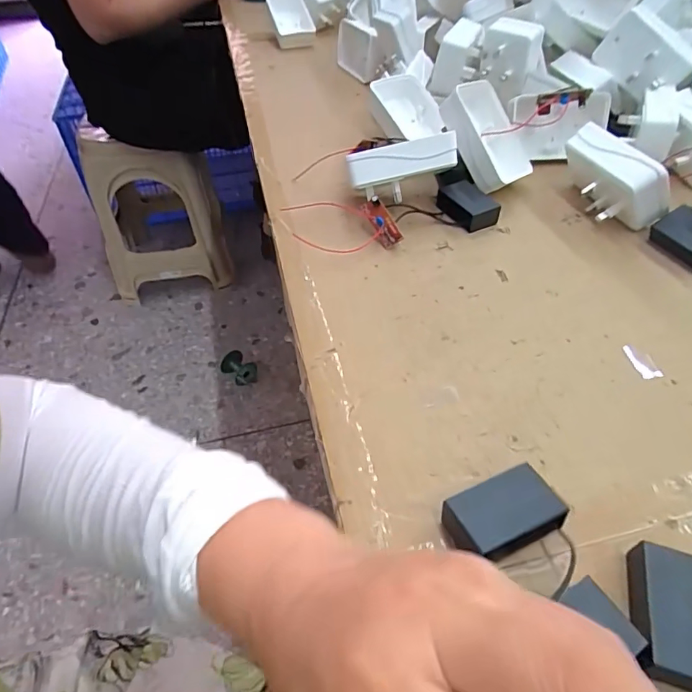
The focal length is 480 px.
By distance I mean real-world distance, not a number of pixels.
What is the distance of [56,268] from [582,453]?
175.7 cm

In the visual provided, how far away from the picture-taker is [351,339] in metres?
0.311

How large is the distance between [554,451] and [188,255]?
1.342 metres

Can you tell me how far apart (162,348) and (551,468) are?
52.63 inches

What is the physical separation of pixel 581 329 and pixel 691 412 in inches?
3.01

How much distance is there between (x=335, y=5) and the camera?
2.458ft

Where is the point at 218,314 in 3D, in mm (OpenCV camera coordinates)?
(-395, -97, 1479)

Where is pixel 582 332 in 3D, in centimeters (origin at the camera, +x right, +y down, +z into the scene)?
(15.4, -0.9, 31.0)

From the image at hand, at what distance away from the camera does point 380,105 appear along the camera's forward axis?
1.653ft

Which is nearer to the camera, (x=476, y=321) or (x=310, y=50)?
(x=476, y=321)

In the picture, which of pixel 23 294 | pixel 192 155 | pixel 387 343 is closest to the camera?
pixel 387 343

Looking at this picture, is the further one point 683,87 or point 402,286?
point 683,87

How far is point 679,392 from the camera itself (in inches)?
10.84

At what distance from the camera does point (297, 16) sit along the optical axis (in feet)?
2.380

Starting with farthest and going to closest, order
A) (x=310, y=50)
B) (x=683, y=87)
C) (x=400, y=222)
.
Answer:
(x=310, y=50), (x=683, y=87), (x=400, y=222)

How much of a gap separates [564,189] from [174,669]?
0.503 meters

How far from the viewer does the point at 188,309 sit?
1532mm

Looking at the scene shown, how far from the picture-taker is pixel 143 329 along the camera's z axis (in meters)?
1.449

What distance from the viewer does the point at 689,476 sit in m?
0.240

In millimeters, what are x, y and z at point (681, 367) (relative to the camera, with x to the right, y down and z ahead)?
(204, 13, 289)

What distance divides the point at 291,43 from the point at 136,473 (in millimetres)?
711

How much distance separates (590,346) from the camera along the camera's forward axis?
11.85 inches

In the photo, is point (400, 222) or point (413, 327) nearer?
point (413, 327)
